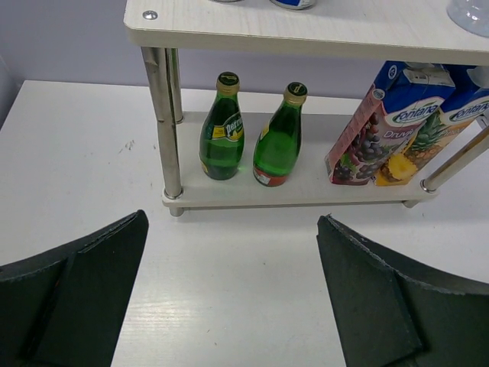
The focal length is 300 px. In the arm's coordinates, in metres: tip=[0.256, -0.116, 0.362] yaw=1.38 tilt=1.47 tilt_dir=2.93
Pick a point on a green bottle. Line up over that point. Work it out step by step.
Green bottle: at (277, 148)
Spot straight below the gripper: (203, 326)
Gap right in the image: about 0.082 m
Gap up in the image: about 0.213 m
Image right, in the arm's axes = (cos(yaw), sin(yaw)) = (cos(1.38), sin(1.38)) = (0.190, 0.982)
Image up, in the arm's axes = (-sin(yaw), cos(yaw)) = (-0.982, 0.190)
Move = gap right * image right + gap up * image up = 0.082 * (0.190, 0.982) + 0.213 * (-0.982, 0.190) = (-0.194, 0.121) m
Target = tip + move = (0.256, -0.116) + (-0.194, 0.121) = (0.062, 0.005) m
Length of the move = sqrt((-0.194)^2 + 0.121^2) = 0.229 m
Lined up before moving (within 0.02 m)? 0.229 >= 0.02, so no
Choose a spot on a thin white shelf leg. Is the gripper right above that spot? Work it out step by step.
Thin white shelf leg: at (160, 60)
Spot straight below the gripper: (203, 326)
Gap right in the image: about -0.065 m
Gap up in the image: about 0.173 m
Image right, in the arm's axes = (cos(yaw), sin(yaw)) = (cos(1.38), sin(1.38)) = (0.190, 0.982)
Image up, in the arm's axes = (-sin(yaw), cos(yaw)) = (-0.982, 0.190)
Move = gap right * image right + gap up * image up = -0.065 * (0.190, 0.982) + 0.173 * (-0.982, 0.190) = (-0.182, -0.031) m
Target = tip + move = (0.256, -0.116) + (-0.182, -0.031) = (0.074, -0.147) m
Length of the move = sqrt((-0.182)^2 + (-0.031)^2) = 0.185 m
Lined up (within 0.02 m)? 0.185 >= 0.02, so no
